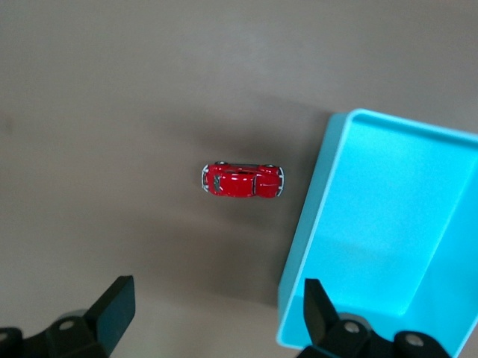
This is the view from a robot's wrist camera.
To be in line with the blue box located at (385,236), the fingertips should slide 23.5 centimeters right.
